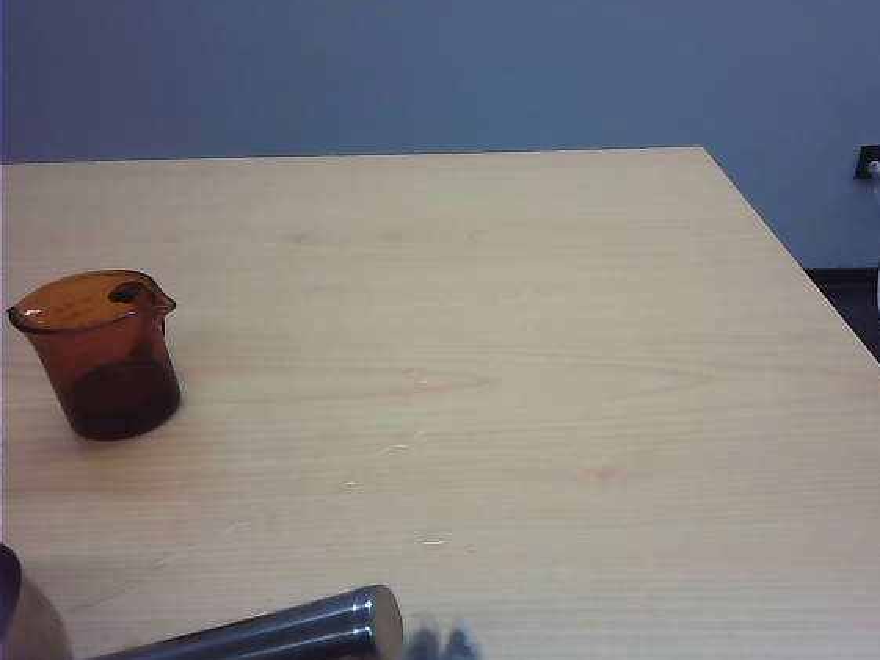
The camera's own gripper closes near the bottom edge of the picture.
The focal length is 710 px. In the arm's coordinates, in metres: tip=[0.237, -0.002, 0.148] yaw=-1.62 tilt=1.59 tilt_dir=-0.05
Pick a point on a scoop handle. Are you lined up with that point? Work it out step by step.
Scoop handle: pixel (220, 659)
Where the gripper would land, going straight down: below the picture
Gap right in the picture ≈ -0.057 m
Gap up in the picture ≈ 0.038 m
Picture right, in the arm's axes = (cos(yaw), sin(yaw)) = (cos(-1.62), sin(-1.62)) = (-0.049, -0.999)
Picture up, in the arm's axes = (-sin(yaw), cos(yaw)) = (0.999, -0.049)
Move = gap right × picture right + gap up × picture up = -0.057 × (-0.049, -0.999) + 0.038 × (0.999, -0.049) = (0.041, 0.055) m
New position = tip + move = (0.237, -0.002) + (0.041, 0.055) = (0.278, 0.053) m
Length of the move = √(0.041² + 0.055²) = 0.069 m
Lined up (within 0.02 m)? 0.069 ≥ 0.02, so no
